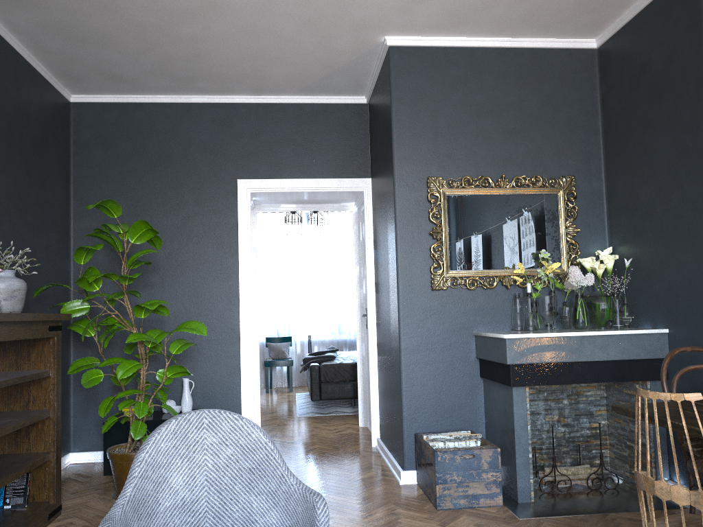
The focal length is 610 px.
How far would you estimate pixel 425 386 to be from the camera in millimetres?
4046

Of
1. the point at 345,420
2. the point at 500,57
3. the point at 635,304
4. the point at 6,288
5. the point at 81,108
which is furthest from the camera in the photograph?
the point at 345,420

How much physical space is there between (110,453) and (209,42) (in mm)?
2771

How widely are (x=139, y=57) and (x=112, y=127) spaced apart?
91 centimetres

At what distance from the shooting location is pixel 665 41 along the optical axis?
3555 mm

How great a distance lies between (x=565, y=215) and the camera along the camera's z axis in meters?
4.19

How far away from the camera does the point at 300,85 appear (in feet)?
16.4

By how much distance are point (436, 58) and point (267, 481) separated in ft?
10.6

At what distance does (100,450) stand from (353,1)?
3879 millimetres

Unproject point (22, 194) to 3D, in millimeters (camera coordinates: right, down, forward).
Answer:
(-2225, -533, 4123)

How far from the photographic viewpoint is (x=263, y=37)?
4.11 meters

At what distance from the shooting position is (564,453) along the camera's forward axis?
4062mm

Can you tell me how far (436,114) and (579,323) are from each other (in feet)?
5.52

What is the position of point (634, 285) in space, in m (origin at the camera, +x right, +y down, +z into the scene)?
(1.83, 0.08, 3.93)

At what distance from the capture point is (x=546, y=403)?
4.07 metres

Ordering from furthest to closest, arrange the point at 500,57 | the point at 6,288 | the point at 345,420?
the point at 345,420, the point at 500,57, the point at 6,288

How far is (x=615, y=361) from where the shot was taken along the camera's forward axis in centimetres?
358

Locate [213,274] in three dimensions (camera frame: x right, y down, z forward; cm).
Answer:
(-115, 1, 508)

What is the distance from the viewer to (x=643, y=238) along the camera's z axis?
12.5ft

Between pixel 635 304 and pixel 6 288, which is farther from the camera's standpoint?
pixel 635 304

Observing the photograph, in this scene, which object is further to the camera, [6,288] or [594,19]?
[594,19]

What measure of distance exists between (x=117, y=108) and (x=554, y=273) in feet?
12.3

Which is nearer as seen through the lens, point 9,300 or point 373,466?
point 9,300
